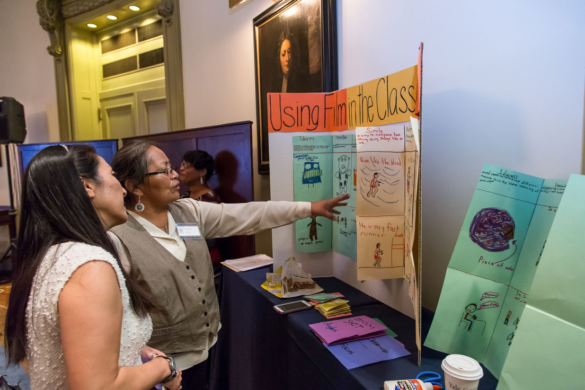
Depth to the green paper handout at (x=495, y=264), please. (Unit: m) About 1.05 m
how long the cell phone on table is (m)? About 0.13 m
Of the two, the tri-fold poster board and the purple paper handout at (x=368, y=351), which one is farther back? The tri-fold poster board
